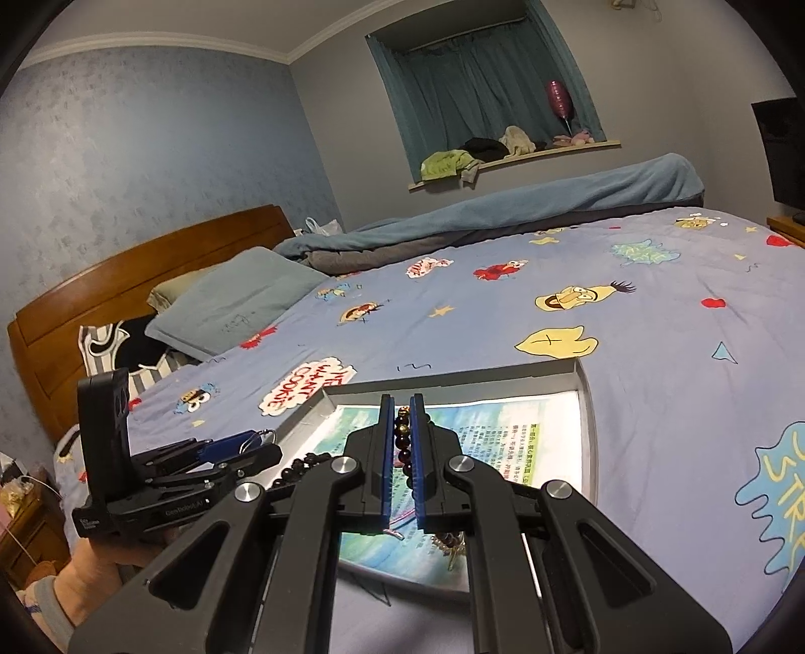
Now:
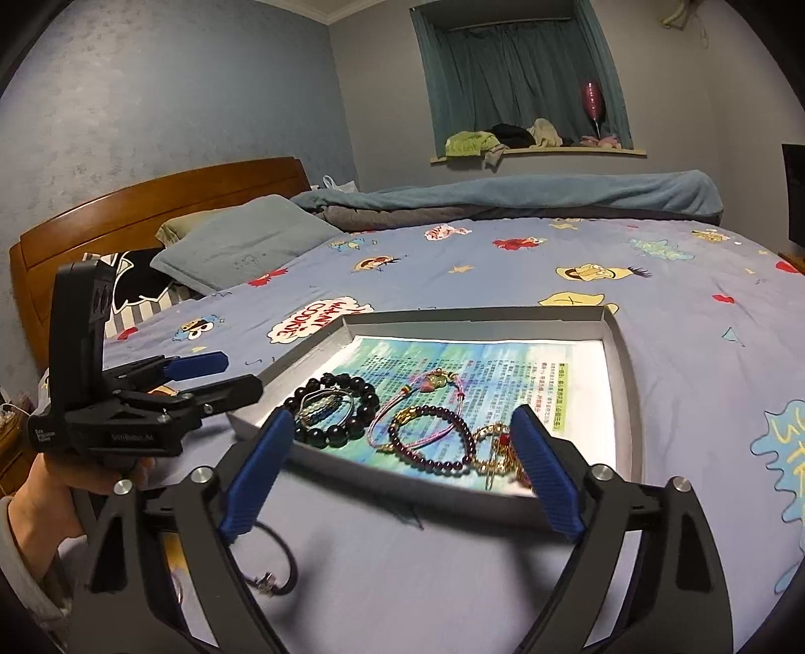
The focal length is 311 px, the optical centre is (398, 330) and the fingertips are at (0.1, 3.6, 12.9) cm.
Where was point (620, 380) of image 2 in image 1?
[587, 443]
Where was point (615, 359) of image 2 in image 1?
[585, 415]
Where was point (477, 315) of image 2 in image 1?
[448, 379]
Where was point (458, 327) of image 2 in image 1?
[431, 392]
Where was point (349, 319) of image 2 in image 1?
[329, 390]
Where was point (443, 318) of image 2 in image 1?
[416, 385]
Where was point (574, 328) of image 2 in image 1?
[546, 383]
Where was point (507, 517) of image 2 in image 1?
[464, 596]
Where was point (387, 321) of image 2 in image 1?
[363, 390]
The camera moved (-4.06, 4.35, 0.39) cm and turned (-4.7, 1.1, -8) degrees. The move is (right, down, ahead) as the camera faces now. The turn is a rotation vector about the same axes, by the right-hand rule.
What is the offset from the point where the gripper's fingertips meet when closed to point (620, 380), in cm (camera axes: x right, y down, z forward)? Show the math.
In image 1: (587, 443)
Lens distortion: too large to triangulate
Depth ≈ 16.7 cm
Right of the camera ≈ 14.9 cm
Down from the camera ≈ 3.3 cm
From the fingertips = (right, down, depth) − fingertips = (14.9, 3.3, 16.7) − (0.1, 3.6, 12.9) = (14.8, -0.3, 3.8) cm
If I closed now, would that point be between the fingertips? no
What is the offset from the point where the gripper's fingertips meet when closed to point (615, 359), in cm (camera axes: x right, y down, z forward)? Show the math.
In image 1: (585, 415)
Lens distortion: too large to triangulate
Depth ≈ 18.8 cm
Right of the camera ≈ 16.1 cm
Down from the camera ≈ 2.2 cm
From the fingertips = (right, down, depth) − fingertips = (16.1, 2.2, 18.8) − (0.1, 3.6, 12.9) = (16.0, -1.4, 5.9) cm
If I closed now, would that point be between the fingertips? no
